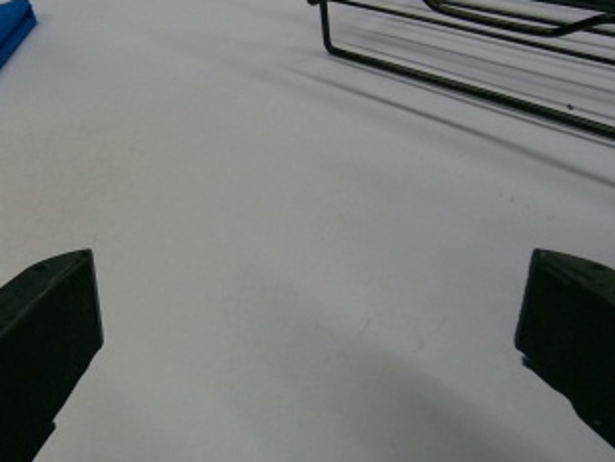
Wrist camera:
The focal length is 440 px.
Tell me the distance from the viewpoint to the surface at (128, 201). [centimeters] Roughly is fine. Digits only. 21
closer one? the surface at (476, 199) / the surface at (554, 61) surface at (476, 199)
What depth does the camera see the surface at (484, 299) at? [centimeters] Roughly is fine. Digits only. 16
